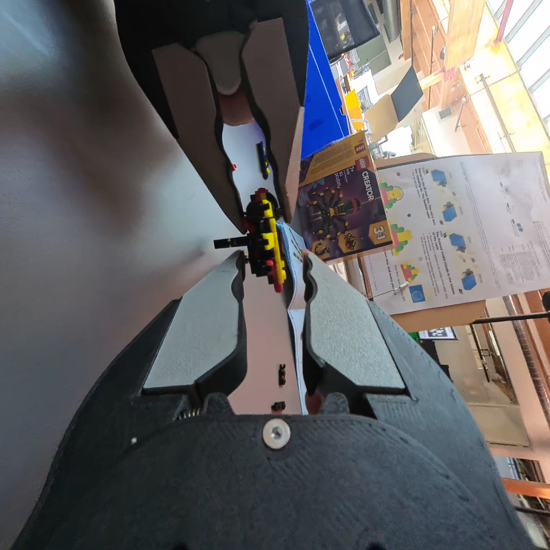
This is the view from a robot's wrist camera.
Q1. Guess how far the propped printed sheet at (461, 232) is from the lens. Use millimeters. Roughly is fine. Say it as you would aloud.
A1. Four hundred thirty-six millimetres.

Q2. How far away from the viewer does the open booklet at (293, 247) sit? Use millimeters. Roughly is fine. Say it as you would aloud.
A2. Three hundred thirty-nine millimetres.

Q3. The point at (82, 188) is how far from the camera? Use millimeters. Roughly is fine. Say it as you would aloud.
A3. One hundred thirty-three millimetres.

Q4. please estimate depth for the point at (104, 255)
Use millimeters. Roughly is fine. Say it as you would aloud.
A4. One hundred thirty-six millimetres.

Q5. depth check: the point at (470, 186) vs the point at (174, 102), which is farther
A5. The point at (470, 186).

Q6. For this image, determine the depth of the point at (192, 388). Use millimeters. Roughly is fine. Say it as you would aloud.
A6. Sixty-two millimetres.

Q7. Looking at this photo, what's the depth of the point at (498, 468)? Use millimeters. Roughly is fine. Say it as you would aloud.
A7. Four thousand five hundred fifty-eight millimetres.

